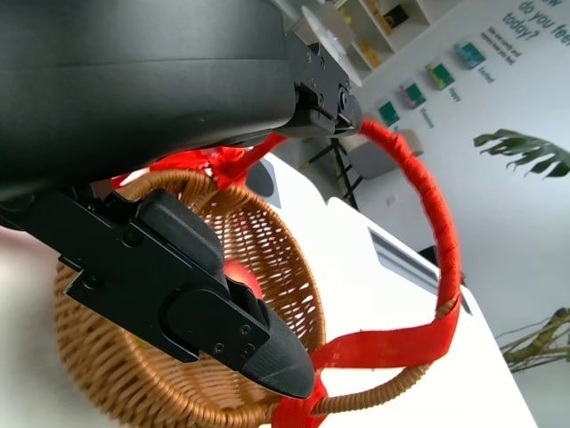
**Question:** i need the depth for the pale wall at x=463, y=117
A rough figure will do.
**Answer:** About 110 inches.

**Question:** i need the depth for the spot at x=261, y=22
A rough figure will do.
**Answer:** About 3 inches.

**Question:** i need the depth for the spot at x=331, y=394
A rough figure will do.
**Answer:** About 14 inches.

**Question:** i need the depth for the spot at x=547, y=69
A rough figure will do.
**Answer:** About 99 inches.

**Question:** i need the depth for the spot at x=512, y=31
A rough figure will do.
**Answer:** About 108 inches.

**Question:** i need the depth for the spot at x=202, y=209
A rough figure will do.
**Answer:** About 11 inches.

